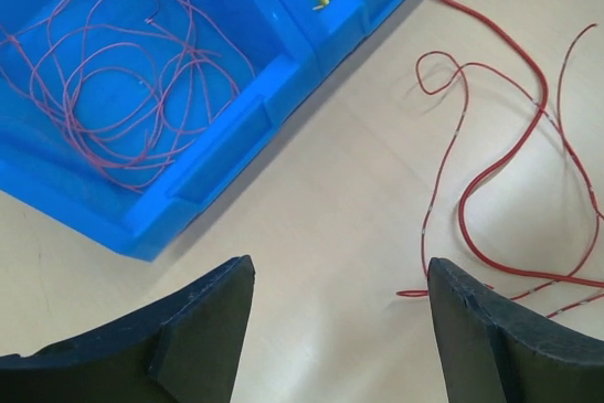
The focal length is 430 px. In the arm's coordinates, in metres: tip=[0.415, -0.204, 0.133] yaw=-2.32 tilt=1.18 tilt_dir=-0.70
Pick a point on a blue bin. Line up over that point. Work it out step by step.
Blue bin: at (45, 173)
Going straight down, the gripper lands at: (369, 299)
Offset right in the picture ~ -0.144 m
Offset up in the picture ~ 0.052 m
Picture right, in the arm's axes = (cos(yaw), sin(yaw)) = (cos(-2.32), sin(-2.32)) = (-0.681, -0.732)
Picture up, in the arm's axes = (-sin(yaw), cos(yaw)) = (0.732, -0.681)
Move = offset right * picture right + offset up * picture up = -0.144 * (-0.681, -0.732) + 0.052 * (0.732, -0.681) = (0.136, 0.070) m
Target = tip + move = (0.415, -0.204) + (0.136, 0.070) = (0.551, -0.134) m
Distance to move = sqrt(0.136**2 + 0.070**2) = 0.153 m
Lined up before moving (within 0.02 m)? 0.153 >= 0.02, so no
